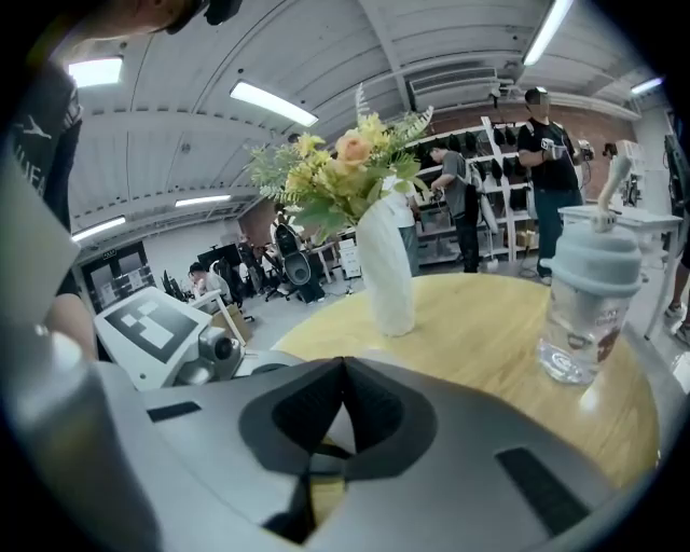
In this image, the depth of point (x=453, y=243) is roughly 2037 mm.
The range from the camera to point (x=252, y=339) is 2047 mm.
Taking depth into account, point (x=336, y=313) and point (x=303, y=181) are 294 mm apart.
